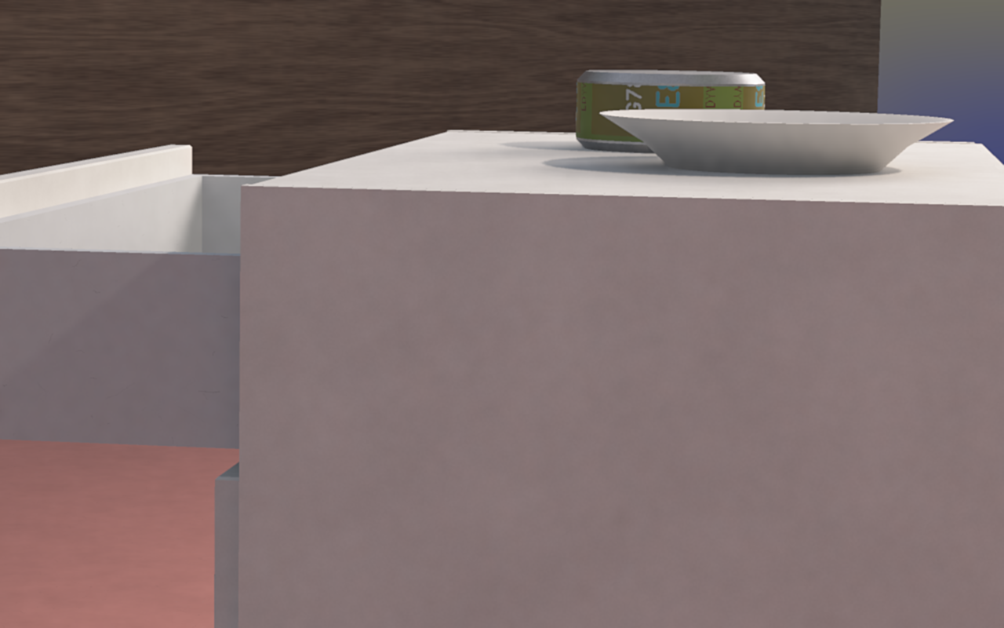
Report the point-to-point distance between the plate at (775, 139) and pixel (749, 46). approximately 17.4 ft
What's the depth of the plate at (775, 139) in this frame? approximately 3.2 ft
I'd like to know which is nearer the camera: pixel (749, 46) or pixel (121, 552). pixel (121, 552)
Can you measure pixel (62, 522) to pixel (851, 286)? approximately 6.3 ft
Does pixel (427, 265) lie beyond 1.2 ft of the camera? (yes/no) yes
